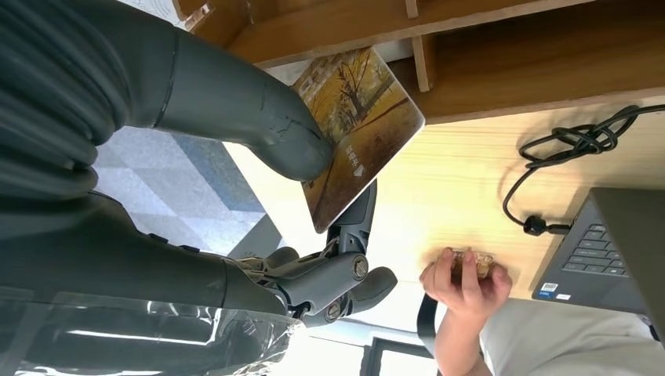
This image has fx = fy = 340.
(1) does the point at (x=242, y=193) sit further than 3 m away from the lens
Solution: nope
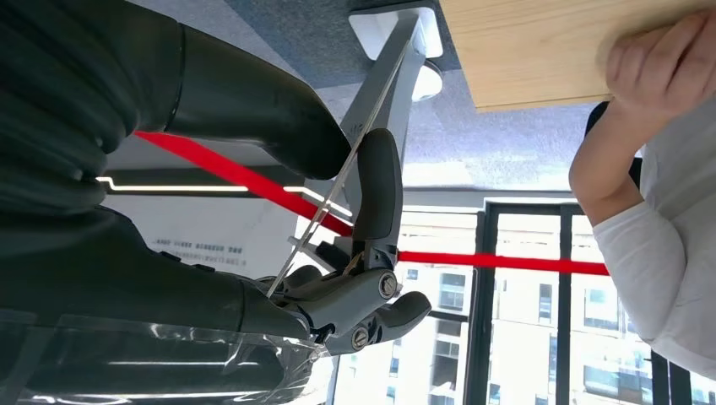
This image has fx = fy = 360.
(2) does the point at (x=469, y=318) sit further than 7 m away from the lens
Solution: nope
